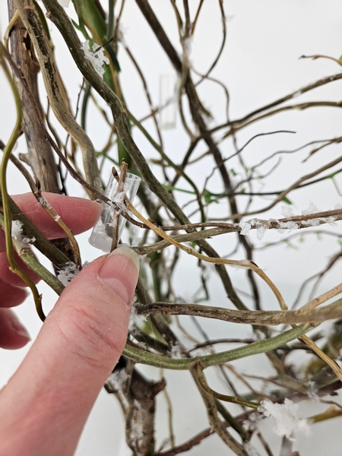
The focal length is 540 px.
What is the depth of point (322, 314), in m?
0.130
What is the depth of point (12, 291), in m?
0.240
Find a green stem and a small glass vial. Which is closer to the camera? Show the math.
Green stem: at (216, 356), depth ≈ 16.3 cm
Small glass vial: at (108, 213), depth ≈ 18.6 cm
Depths: 16.3 < 18.6
Answer: green stem
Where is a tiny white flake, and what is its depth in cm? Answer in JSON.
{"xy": [285, 417], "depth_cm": 18.8}
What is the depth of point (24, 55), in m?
0.164
